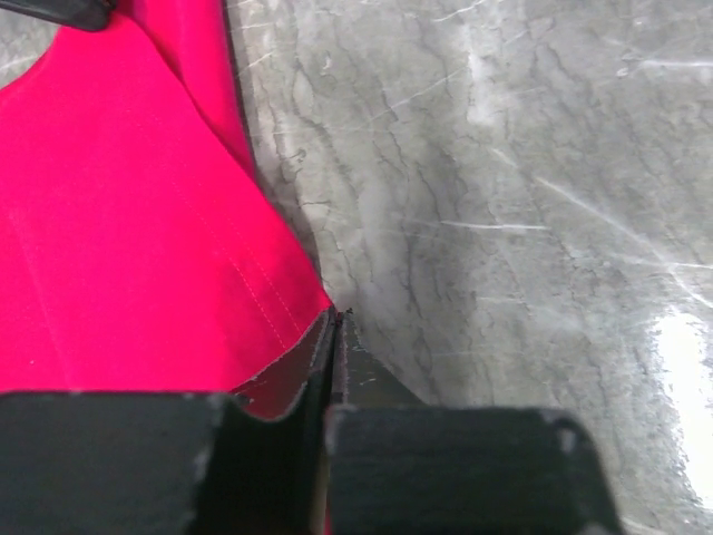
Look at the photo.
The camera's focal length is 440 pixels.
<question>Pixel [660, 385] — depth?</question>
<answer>~121 mm</answer>
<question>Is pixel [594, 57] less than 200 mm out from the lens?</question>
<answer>yes</answer>
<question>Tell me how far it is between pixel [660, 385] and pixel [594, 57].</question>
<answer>~95 mm</answer>
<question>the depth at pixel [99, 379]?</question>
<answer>~174 mm</answer>
